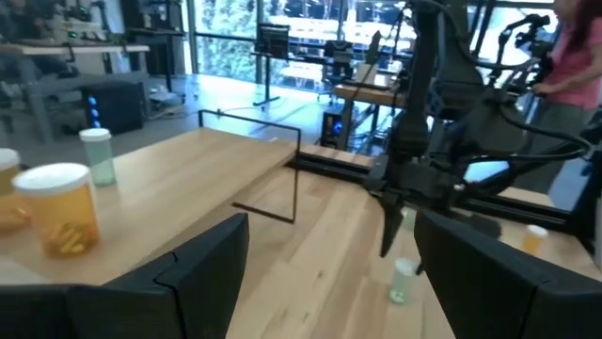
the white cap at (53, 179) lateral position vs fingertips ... 0.195 meters left.
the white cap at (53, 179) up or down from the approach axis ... Down.
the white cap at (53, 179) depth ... 0.222 meters.
